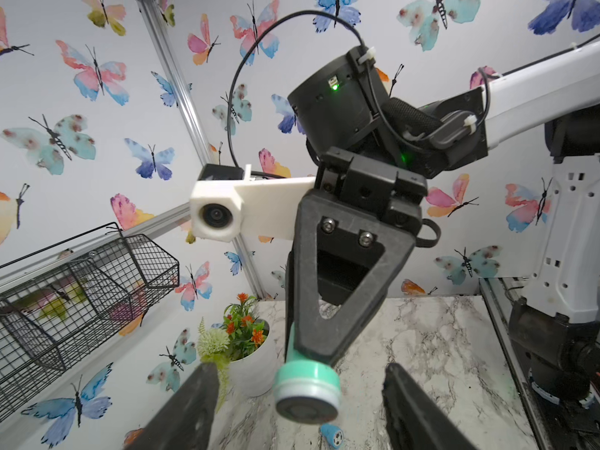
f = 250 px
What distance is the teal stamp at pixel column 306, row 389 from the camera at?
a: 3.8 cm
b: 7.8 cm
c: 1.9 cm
b
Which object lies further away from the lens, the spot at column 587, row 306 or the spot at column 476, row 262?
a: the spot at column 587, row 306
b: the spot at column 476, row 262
b
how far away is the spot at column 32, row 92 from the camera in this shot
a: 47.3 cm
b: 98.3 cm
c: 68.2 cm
a
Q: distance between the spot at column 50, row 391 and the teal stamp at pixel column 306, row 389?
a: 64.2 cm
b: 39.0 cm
a
